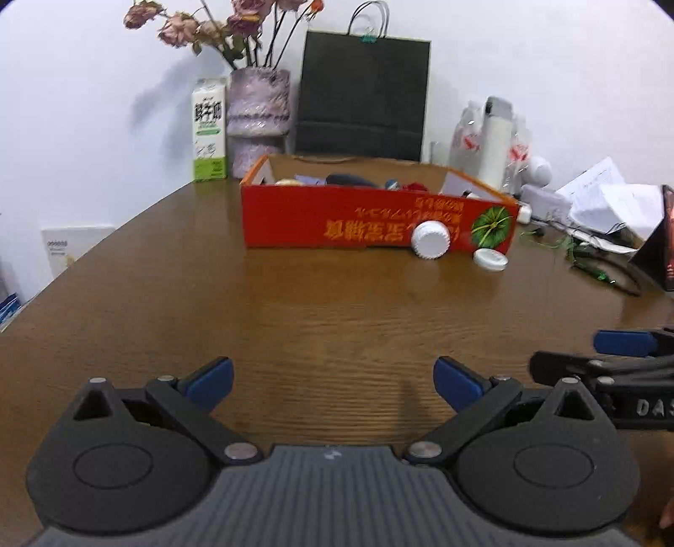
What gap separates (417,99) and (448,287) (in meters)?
0.44

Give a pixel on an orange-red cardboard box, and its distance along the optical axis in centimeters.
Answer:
(371, 219), 32.2 centimeters

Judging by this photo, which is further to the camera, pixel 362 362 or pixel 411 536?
pixel 362 362

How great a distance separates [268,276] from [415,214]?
0.546 ft

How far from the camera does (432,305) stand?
0.26 meters

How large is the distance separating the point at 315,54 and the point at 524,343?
0.59 m

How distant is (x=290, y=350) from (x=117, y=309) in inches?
6.26

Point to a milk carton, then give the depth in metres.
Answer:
(209, 131), 0.573 metres

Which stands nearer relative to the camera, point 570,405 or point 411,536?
point 411,536

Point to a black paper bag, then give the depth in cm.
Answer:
(365,95), 53.3 cm

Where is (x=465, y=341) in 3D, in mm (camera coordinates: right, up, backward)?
(98, -45, -218)

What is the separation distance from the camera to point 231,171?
2.154ft

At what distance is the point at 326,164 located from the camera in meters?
0.50

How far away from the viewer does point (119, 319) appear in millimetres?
211

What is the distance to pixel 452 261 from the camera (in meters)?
0.34

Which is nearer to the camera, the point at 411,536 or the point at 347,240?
the point at 411,536

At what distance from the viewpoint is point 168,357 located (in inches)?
7.28

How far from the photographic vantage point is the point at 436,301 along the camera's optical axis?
10.39 inches

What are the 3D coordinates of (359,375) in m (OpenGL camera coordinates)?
(0.015, -0.058, -0.186)

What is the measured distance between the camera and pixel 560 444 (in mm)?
50

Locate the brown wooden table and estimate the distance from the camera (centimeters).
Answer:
(337, 303), 25.3 centimeters
